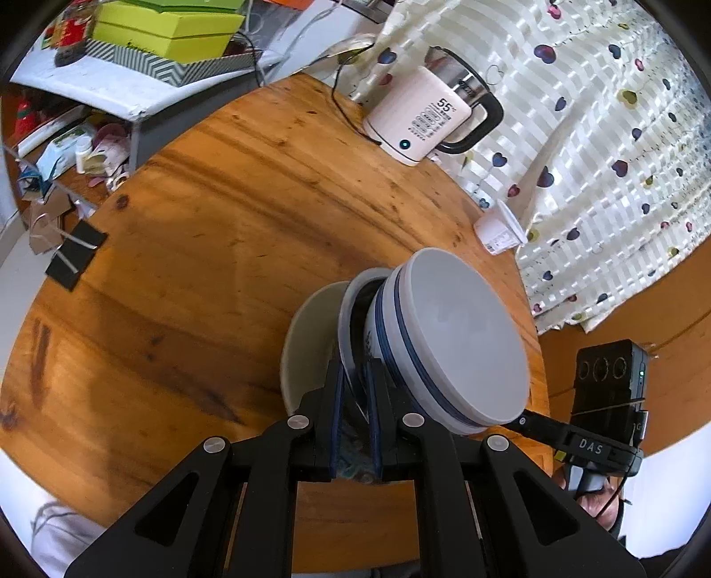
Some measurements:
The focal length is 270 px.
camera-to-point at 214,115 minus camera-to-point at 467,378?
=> It's 12.6 centimeters deeper.
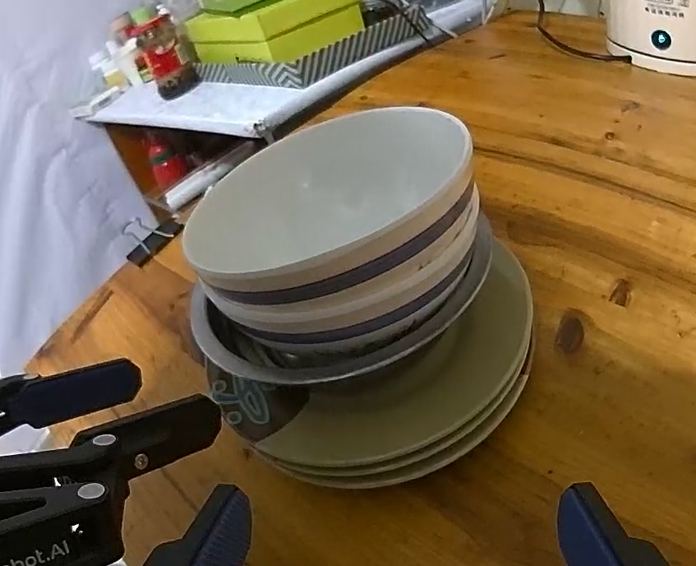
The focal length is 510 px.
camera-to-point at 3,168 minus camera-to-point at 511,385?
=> It's 71.5 centimeters deeper.
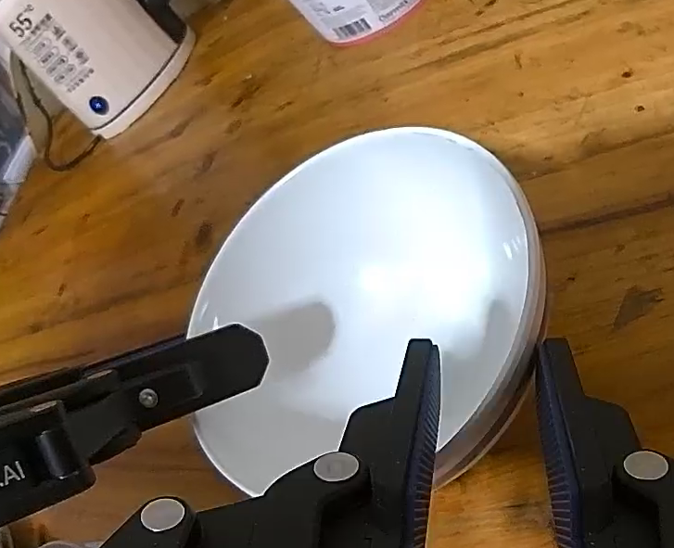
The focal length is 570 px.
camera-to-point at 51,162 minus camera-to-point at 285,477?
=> It's 51.8 centimeters deeper.
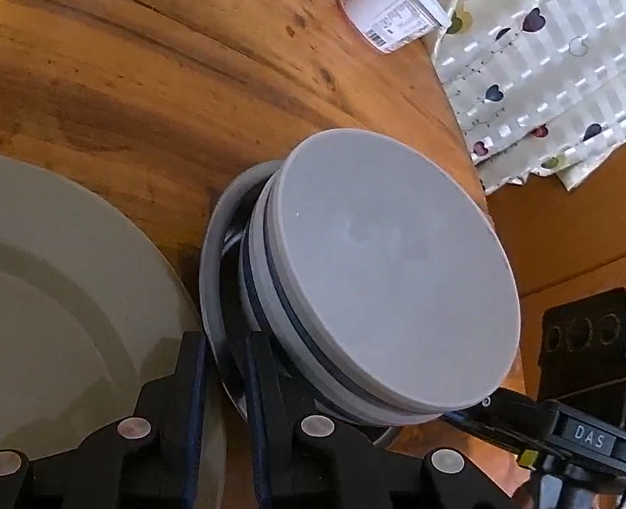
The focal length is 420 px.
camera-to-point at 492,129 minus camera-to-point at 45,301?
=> It's 89.3 centimeters deeper.
